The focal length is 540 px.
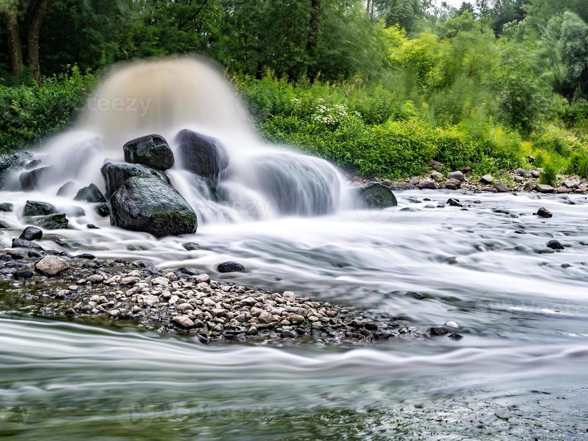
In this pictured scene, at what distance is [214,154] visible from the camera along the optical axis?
9526 mm

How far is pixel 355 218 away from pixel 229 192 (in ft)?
7.49

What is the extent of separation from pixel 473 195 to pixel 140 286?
10.4 m

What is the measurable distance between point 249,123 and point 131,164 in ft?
21.0

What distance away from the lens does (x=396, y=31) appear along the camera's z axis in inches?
1154

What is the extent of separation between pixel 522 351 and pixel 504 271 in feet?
8.42

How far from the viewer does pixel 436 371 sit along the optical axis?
339cm

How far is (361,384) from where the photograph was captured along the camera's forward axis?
10.4 ft

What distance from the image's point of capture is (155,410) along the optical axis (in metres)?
2.67

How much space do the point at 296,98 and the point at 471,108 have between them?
6612 mm

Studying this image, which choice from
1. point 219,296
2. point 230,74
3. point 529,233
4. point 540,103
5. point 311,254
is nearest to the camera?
point 219,296

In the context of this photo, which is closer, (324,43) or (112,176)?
(112,176)

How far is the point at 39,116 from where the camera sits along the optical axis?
14512mm

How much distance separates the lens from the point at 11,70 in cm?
1818

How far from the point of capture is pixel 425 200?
39.6 feet

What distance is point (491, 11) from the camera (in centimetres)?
7323

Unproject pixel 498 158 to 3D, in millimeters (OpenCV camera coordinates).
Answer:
(6216, -1879, 16520)

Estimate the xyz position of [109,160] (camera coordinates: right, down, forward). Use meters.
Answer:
(-3.07, -0.99, 8.95)

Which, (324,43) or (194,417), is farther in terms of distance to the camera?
(324,43)

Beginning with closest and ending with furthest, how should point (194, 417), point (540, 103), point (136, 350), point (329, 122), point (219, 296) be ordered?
point (194, 417) < point (136, 350) < point (219, 296) < point (329, 122) < point (540, 103)

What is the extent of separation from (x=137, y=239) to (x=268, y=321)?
10.5 ft

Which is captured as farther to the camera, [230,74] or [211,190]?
[230,74]

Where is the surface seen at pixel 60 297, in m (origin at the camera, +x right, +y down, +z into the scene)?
(-1.93, 0.64, 4.45)
